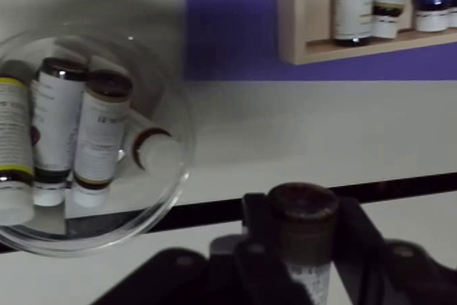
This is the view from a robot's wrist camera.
Question: Okay, and how long is the small white-labelled bottle at (106, 94)?
[a] 1.8 cm
[b] 3.6 cm
[c] 7.3 cm
[d] 0.9 cm
Answer: c

Question: Depth to the wooden tray, please.
[a] 11.3 cm
[b] 32.9 cm
[c] 19.3 cm
[d] 56.2 cm
Answer: b

Question: In the actual world, the small white-labelled bottle at (106, 94) is how far from the wooden tray at (311, 23)?
[a] 5.4 cm
[b] 9.2 cm
[c] 15.8 cm
Answer: c

